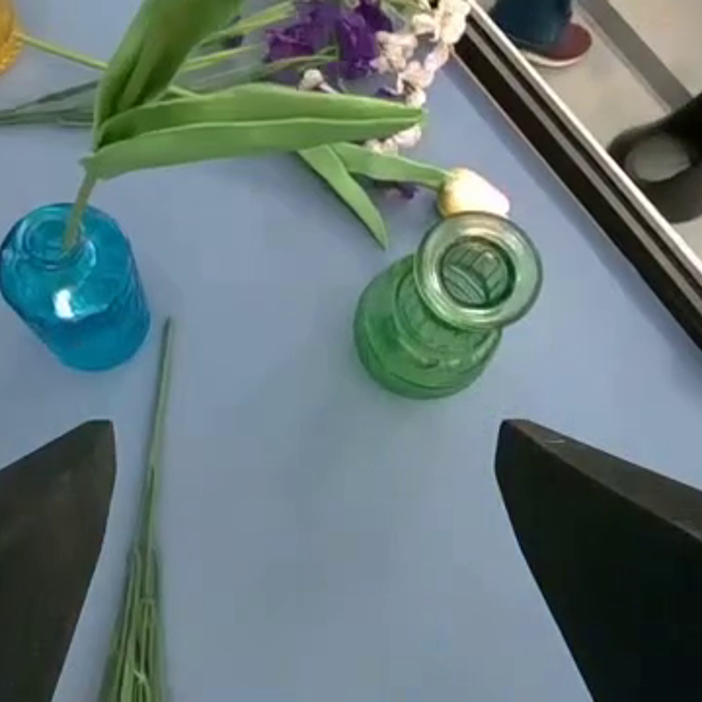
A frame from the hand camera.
Would the gripper have to move left or right to meet the green vase seen at 449,305?
Answer:
Right.
how far do the fingers have to go forward to get to the green vase seen at 449,305
Answer:
Approx. 14.3 cm.
